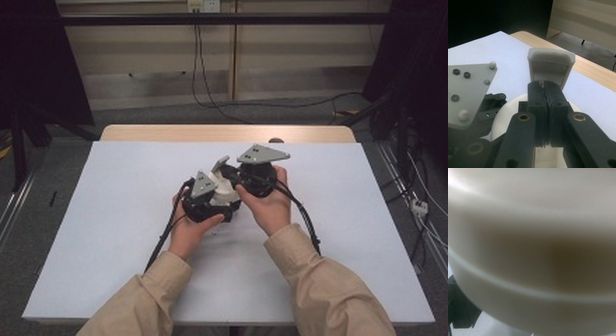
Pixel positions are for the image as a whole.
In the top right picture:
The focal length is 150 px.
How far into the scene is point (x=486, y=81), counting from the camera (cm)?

Point (x=486, y=81) sits 10.8 centimeters from the camera.

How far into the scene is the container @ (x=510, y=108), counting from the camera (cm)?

The container @ (x=510, y=108) sits 12.2 centimeters from the camera.

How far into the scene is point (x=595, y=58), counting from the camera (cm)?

Point (x=595, y=58) sits 169.5 centimeters from the camera.

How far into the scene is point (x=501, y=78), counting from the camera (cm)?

Point (x=501, y=78) sits 33.7 centimeters from the camera.

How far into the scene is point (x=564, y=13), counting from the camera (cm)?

Point (x=564, y=13) sits 142.6 centimeters from the camera.

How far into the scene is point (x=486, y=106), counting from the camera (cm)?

Point (x=486, y=106) sits 17.2 centimeters from the camera.

